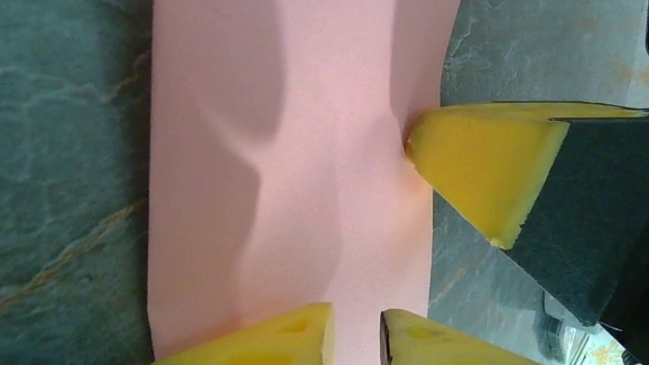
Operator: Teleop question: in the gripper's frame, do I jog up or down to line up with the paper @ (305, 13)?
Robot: up
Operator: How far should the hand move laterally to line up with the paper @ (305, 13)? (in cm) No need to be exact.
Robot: 1 centimetre to the left
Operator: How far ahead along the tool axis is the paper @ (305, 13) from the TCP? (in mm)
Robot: about 22 millimetres
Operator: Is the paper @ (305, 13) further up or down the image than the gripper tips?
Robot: up
